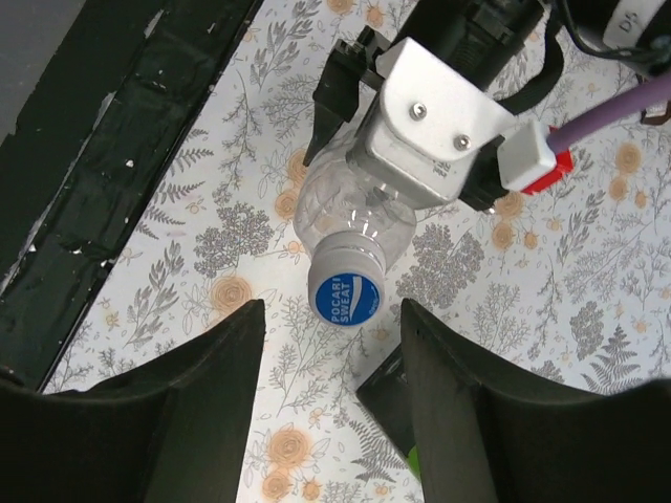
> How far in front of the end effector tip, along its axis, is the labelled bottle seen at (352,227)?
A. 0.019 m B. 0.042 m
B
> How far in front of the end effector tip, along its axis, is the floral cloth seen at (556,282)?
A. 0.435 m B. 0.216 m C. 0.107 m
B
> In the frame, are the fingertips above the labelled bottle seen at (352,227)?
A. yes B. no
B
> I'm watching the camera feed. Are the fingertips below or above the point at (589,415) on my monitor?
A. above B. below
A
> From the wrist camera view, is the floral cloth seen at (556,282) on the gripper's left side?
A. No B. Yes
A
